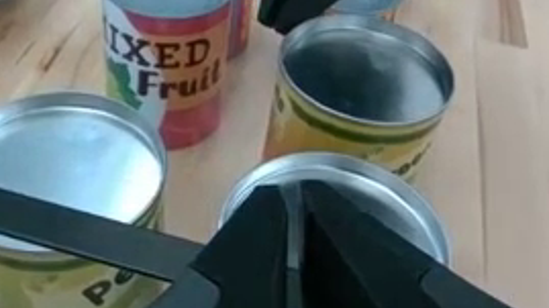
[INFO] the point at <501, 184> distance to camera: 0.43 m
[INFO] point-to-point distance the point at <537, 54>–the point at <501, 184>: 0.17 m
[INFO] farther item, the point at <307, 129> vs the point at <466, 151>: The point at <466, 151>
